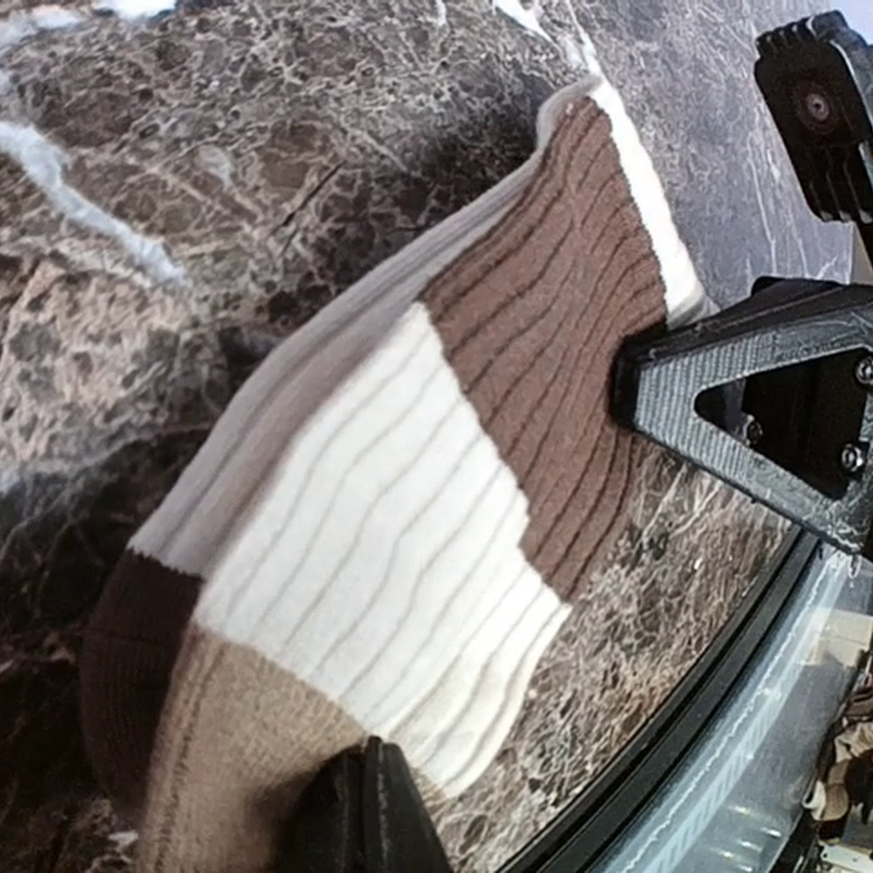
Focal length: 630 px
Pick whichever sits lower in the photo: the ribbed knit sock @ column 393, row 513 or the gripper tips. the gripper tips
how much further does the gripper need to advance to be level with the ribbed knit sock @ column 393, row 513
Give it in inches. 0.5 in
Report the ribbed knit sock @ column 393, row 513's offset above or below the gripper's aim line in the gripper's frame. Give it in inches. 1.6 in up
